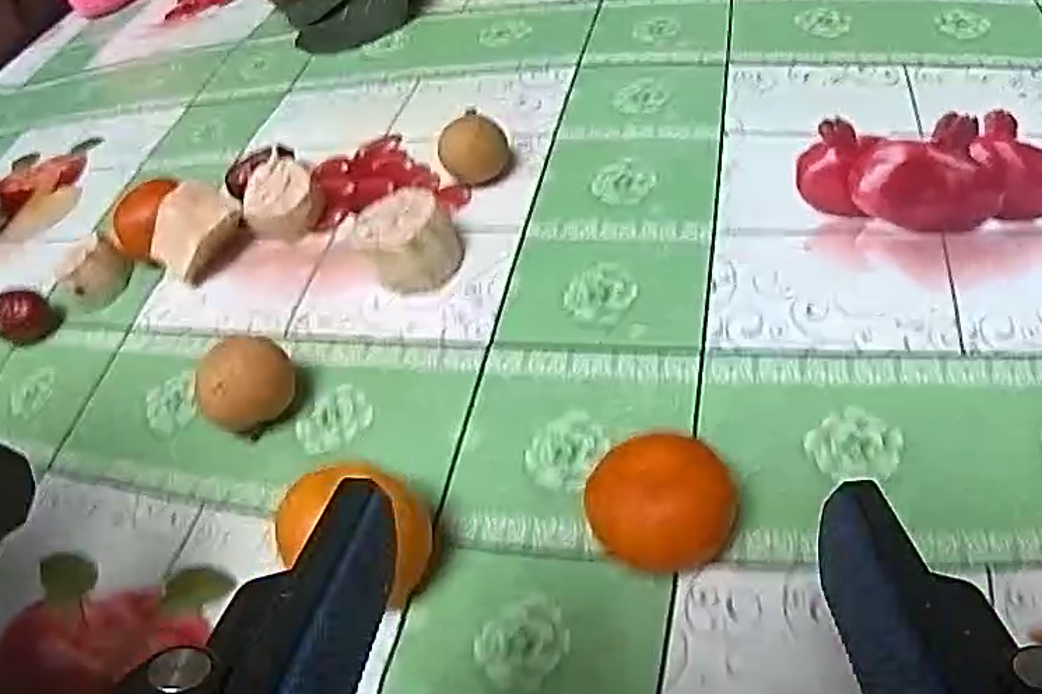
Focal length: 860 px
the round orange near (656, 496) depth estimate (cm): 16.9
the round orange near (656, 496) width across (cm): 3.1
